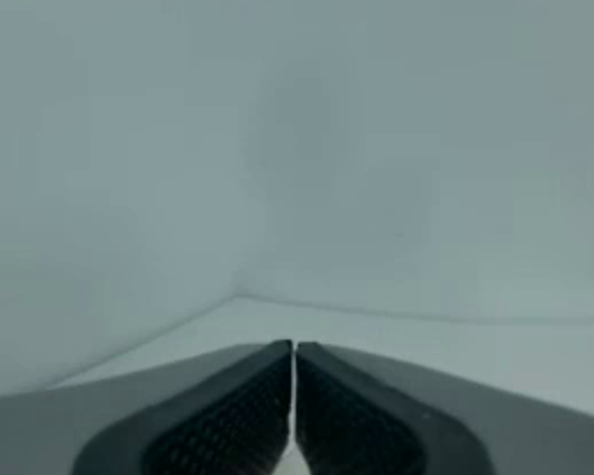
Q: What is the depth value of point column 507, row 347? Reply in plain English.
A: Seen from the camera, point column 507, row 347 lies at a depth of 45.6cm.
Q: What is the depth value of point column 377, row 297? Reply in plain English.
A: Seen from the camera, point column 377, row 297 lies at a depth of 63.4cm.
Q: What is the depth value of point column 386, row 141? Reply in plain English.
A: Seen from the camera, point column 386, row 141 lies at a depth of 55.7cm.
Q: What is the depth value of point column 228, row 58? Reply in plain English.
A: Seen from the camera, point column 228, row 58 lies at a depth of 70.7cm.
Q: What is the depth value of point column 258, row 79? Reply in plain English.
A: Seen from the camera, point column 258, row 79 lies at a depth of 67.2cm.
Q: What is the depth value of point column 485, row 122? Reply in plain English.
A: Seen from the camera, point column 485, row 122 lies at a depth of 46.4cm.
